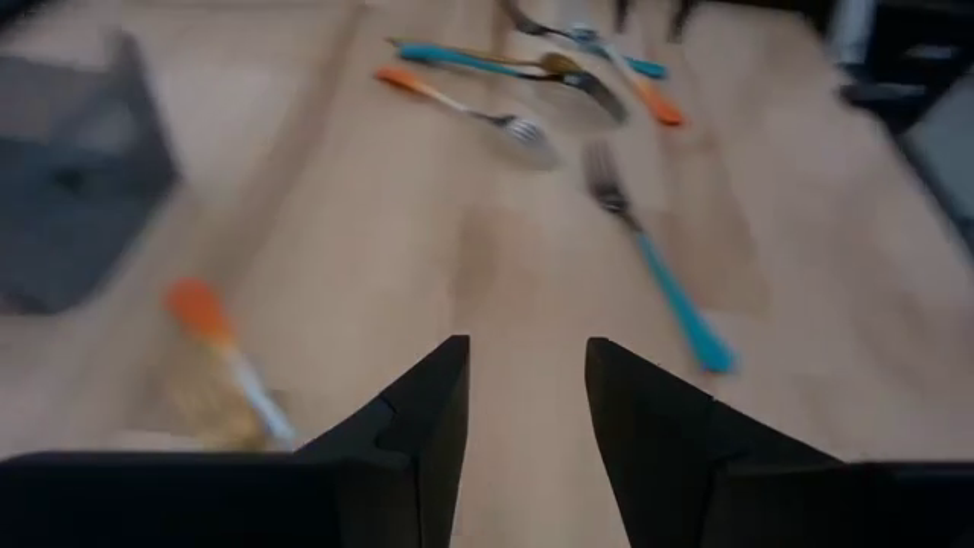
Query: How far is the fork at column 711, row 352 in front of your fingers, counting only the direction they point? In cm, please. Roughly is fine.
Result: The fork at column 711, row 352 is 14 centimeters ahead.
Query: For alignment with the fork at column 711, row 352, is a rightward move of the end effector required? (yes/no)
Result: Yes
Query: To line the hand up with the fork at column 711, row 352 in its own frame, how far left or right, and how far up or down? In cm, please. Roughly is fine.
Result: You'd move 11 centimeters to the right and 7 centimeters down.
